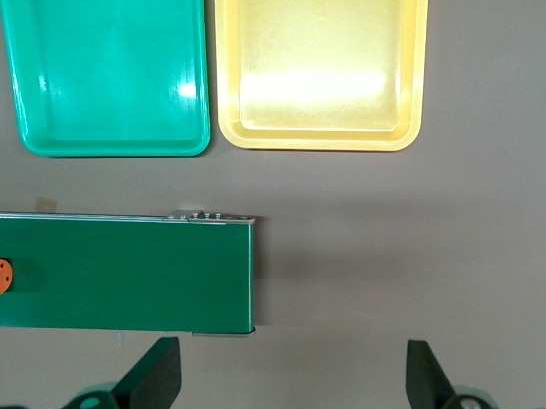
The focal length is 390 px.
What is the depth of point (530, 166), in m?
0.544
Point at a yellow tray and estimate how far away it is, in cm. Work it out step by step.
Location: (321, 44)
Endpoints: (217, 59), (423, 59)
Apparent size = 423 − 217 = 206 px
Physical size ≈ 26.5 cm
Distance = focal length × physical size / apparent size = 390 × 26.5 / 206 = 50.2 cm
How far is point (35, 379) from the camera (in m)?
0.598
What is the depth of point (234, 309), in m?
0.509
